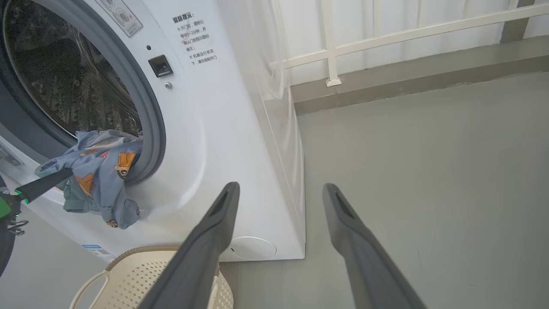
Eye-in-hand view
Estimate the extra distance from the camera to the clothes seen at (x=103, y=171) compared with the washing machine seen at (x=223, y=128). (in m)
Estimated 0.058 m.

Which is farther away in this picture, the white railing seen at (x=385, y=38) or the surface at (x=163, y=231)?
The white railing seen at (x=385, y=38), I'd say.

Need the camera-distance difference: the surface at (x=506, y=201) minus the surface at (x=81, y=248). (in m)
-0.224 m.

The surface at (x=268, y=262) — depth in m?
It's 0.478 m away.

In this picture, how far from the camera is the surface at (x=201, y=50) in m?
The depth is 0.203 m.

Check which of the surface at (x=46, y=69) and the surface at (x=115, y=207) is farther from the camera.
The surface at (x=46, y=69), it's more distant.

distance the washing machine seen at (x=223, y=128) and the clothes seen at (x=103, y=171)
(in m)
approx 0.218 m

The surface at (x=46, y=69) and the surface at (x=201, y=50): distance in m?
I'd say 0.466 m.

